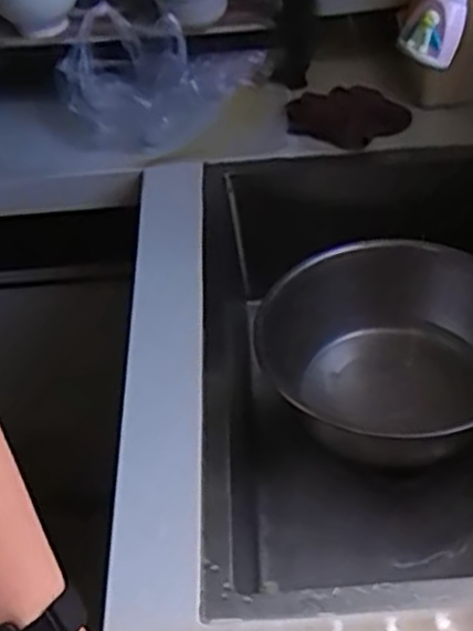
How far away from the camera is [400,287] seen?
0.998 metres

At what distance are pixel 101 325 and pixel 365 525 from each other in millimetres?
458

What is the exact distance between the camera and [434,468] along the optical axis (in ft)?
2.760

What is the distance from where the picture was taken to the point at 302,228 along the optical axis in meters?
1.036

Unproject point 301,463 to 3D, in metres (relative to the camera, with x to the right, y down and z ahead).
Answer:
(0.074, 0.171, 0.866)

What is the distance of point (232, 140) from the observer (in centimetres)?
101.7

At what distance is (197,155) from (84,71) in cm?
17.2

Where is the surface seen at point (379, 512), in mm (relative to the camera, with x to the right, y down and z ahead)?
(157, 216, 816)

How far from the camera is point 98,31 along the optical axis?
1.051 metres

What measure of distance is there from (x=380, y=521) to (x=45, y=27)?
728 mm

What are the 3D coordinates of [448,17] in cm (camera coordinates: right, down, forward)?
(17.4, -23.5, 67.8)

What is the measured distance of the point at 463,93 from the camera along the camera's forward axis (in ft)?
3.404

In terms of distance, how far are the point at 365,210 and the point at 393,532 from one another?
418 mm

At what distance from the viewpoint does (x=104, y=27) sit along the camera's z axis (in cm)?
104.7

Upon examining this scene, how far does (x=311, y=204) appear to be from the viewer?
40.79 inches

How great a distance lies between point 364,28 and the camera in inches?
43.78

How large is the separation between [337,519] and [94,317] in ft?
1.453
